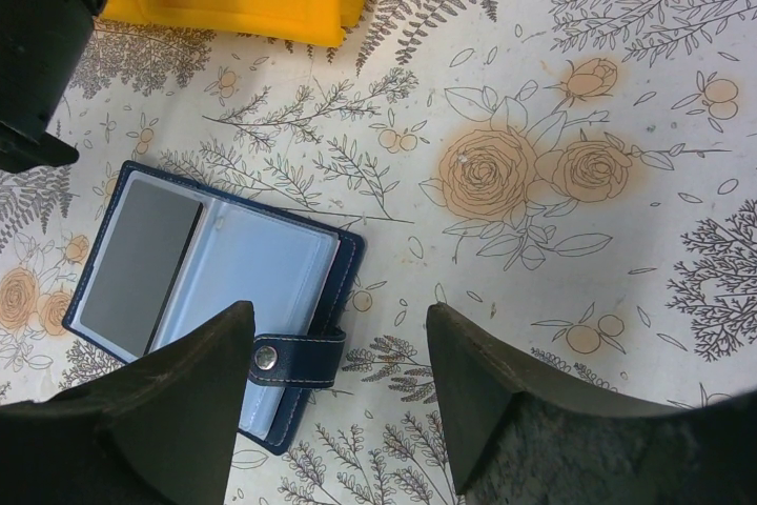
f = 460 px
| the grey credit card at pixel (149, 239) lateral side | left |
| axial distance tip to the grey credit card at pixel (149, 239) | 80 millimetres |
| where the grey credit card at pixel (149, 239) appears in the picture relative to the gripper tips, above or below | above |
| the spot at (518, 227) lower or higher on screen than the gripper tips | higher |
